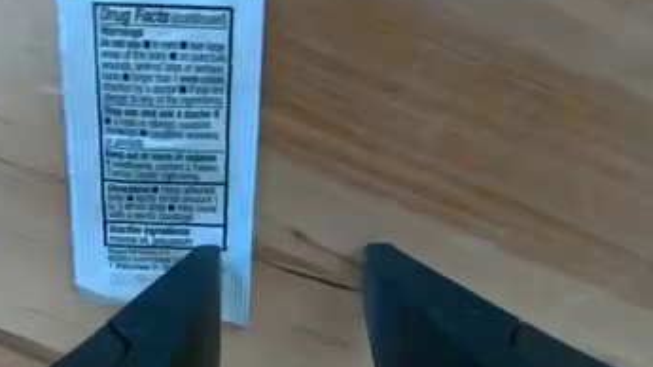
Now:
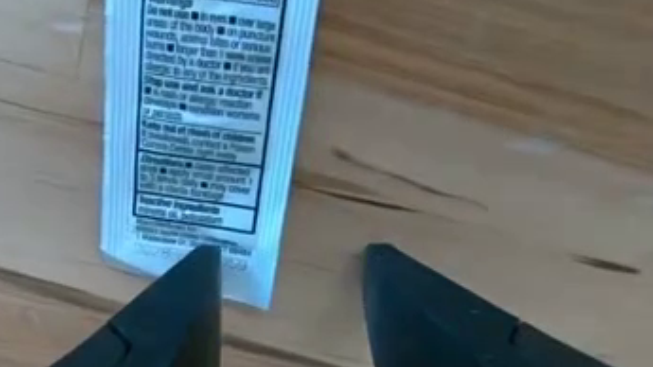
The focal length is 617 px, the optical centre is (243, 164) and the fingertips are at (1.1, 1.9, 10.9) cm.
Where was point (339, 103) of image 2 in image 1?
[297, 183]
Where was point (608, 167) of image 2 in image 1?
[536, 267]
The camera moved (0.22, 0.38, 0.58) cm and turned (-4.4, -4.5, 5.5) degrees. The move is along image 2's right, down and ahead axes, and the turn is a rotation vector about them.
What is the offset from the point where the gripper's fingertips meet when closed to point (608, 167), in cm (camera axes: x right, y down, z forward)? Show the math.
In image 1: (536, 267)
Lens distortion: small
Corrected for the turn = (536, 267) rotated by (4.4, 4.5, -5.5) degrees = (602, 190)
Parallax in y = 190 - 167 = 23 px
Pixels from centre = 190 - 164 = 26 px
Depth = (focal length * move down - pixels from centre * move ahead) / parallax = (617 * 0.38 - 26 * 0.58) / 23 = (234.46 - 15.08) / 23 = 219.38 / 23 = 9.5 cm
Right of the camera = (x - centre x) * depth / focal length = (608 - 243) * 9.5 / 617 = 5.6 cm
Down from the camera = (y - centre y) * depth / focal length = (167 - 164) * 9.5 / 617 = 0.0 cm
From the fingertips = (right, down, depth) - fingertips = (5.6, 0.0, 9.5) - (1.1, 1.9, 10.9) = (4.5, -1.9, -1.4) cm
If I closed now, would that point be between the fingertips? no
